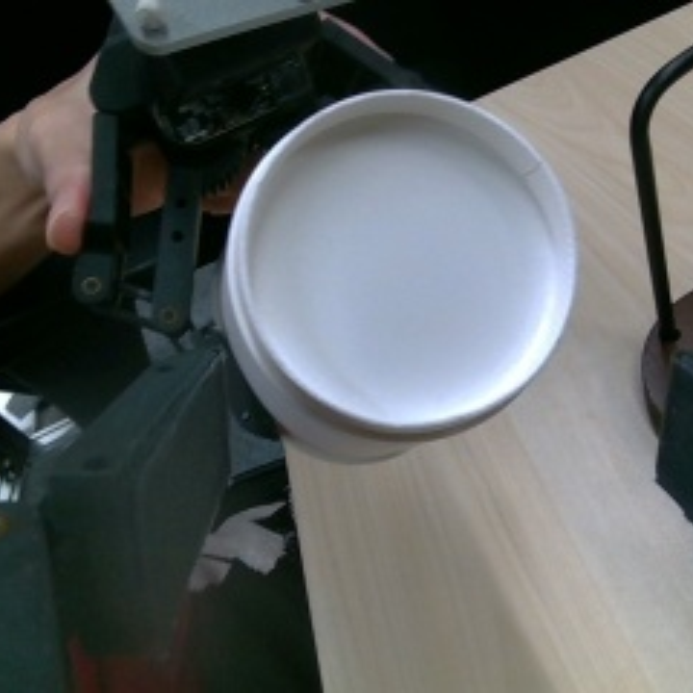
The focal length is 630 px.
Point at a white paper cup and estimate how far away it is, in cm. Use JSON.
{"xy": [399, 255], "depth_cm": 11.2}
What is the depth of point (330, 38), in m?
0.196
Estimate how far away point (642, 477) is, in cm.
24.7
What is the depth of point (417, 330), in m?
0.111
